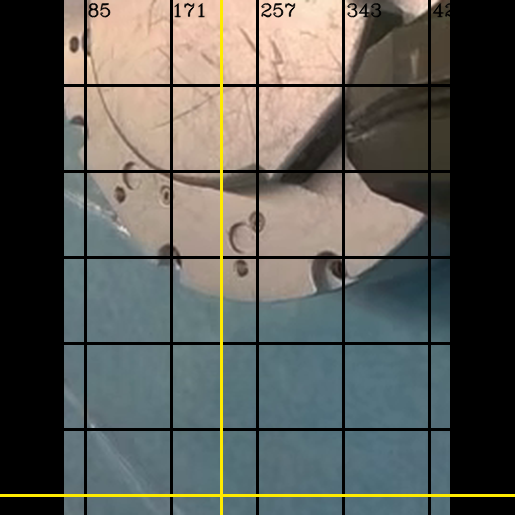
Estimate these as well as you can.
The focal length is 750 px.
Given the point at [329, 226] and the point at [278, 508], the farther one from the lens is the point at [278, 508].
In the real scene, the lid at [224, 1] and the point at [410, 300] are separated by 0.068 m, point to point.
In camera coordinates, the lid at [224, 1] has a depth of 0.112 m.
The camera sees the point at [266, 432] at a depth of 0.175 m.
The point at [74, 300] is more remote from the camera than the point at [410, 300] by 0.090 m.
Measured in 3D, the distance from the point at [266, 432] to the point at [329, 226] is 0.078 m.
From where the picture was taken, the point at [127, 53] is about 0.126 m away.
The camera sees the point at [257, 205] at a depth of 0.121 m.
